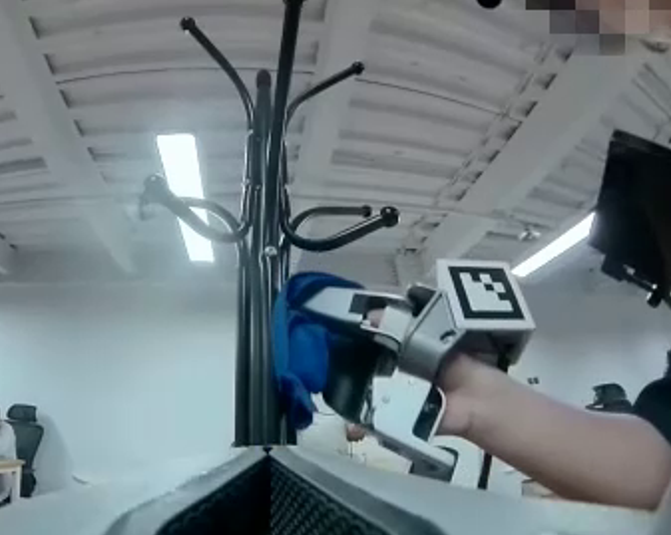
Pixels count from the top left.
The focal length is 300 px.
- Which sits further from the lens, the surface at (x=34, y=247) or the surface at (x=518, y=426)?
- the surface at (x=34, y=247)
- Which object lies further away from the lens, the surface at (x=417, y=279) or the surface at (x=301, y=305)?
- the surface at (x=417, y=279)
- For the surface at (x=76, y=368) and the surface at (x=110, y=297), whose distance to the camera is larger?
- the surface at (x=110, y=297)
